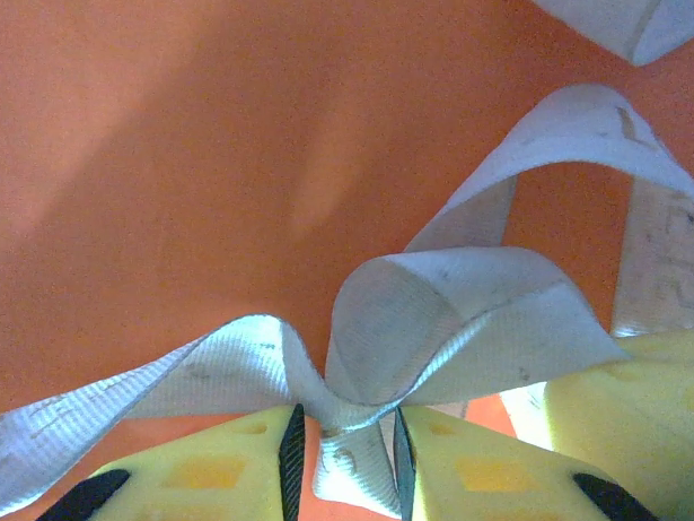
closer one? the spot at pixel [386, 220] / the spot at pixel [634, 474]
spot at pixel [634, 474]
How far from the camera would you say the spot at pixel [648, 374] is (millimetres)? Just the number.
71
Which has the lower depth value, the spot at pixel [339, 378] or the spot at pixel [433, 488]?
spot at pixel [433, 488]
